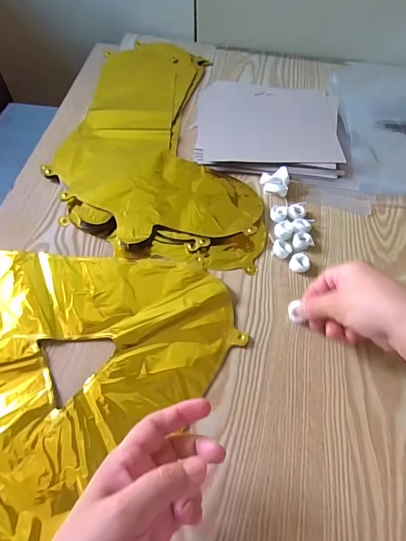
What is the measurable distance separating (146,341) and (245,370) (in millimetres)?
102

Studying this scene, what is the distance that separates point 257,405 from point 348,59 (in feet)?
2.161

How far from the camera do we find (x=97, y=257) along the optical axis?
444 mm

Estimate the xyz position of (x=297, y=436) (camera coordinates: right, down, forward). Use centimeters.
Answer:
(8.3, 14.6, 33.5)

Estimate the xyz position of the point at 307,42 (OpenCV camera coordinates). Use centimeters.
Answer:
(19.3, -42.2, 70.7)

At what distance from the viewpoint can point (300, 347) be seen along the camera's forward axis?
382 millimetres

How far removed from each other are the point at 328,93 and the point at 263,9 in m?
0.220

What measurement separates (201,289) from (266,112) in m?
0.324

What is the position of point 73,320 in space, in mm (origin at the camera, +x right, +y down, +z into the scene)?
(-133, 52, 394)

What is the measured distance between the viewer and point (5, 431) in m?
0.331

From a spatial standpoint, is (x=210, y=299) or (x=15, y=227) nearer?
(x=210, y=299)

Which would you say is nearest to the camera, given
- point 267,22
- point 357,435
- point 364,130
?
point 357,435

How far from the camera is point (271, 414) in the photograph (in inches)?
13.63

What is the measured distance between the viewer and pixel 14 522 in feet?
0.962

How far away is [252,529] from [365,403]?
0.485 ft

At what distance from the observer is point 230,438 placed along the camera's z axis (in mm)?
334

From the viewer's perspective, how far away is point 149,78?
25.15 inches

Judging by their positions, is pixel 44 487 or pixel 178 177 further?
pixel 178 177

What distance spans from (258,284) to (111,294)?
161mm

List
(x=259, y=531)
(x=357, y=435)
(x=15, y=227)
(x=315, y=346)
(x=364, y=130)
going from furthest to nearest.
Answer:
(x=364, y=130) > (x=15, y=227) > (x=315, y=346) > (x=357, y=435) > (x=259, y=531)

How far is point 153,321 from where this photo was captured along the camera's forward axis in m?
0.392

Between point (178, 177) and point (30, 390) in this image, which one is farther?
point (178, 177)

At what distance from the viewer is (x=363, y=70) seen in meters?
0.666
